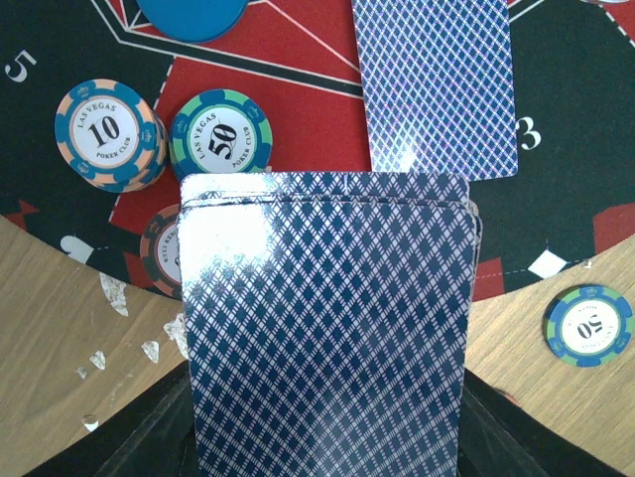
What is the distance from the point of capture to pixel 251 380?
0.238 feet

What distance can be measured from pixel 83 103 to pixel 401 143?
0.127 metres

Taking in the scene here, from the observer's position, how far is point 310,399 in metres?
0.074

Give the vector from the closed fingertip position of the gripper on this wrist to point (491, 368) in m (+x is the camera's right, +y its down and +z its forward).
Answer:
(0.084, 0.026, 0.091)

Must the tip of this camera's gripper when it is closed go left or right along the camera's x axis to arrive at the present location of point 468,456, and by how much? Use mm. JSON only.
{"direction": "right", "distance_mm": 28}

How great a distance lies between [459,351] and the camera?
0.071m

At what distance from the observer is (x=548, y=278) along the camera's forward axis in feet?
0.586

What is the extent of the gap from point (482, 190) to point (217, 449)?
14.6 centimetres

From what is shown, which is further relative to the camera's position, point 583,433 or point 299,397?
point 583,433

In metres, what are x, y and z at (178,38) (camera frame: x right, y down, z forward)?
(-0.056, -0.084, 0.158)

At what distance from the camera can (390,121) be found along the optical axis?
6.32 inches

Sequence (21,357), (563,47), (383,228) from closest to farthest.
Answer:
(383,228)
(563,47)
(21,357)

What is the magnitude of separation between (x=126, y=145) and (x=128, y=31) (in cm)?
5.1

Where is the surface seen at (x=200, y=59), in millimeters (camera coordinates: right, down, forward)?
(-48, -77, 163)

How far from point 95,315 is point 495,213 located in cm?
19.2

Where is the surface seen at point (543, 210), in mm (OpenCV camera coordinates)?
(101, -14, 171)

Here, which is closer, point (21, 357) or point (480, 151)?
point (480, 151)

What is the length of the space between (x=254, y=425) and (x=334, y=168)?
118mm

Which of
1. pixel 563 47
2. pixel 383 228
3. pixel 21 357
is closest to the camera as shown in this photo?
pixel 383 228

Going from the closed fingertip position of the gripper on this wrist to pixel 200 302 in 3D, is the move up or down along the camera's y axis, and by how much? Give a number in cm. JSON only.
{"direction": "up", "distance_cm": 2.4}

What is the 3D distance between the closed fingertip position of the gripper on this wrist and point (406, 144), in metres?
0.107

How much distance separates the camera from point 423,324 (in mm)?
70

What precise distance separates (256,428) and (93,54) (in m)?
0.167

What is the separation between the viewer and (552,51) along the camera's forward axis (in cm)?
16.0

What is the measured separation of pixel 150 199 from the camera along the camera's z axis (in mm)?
173

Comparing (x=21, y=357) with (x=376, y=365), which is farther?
(x=21, y=357)

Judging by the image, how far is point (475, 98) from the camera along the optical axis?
0.520 feet
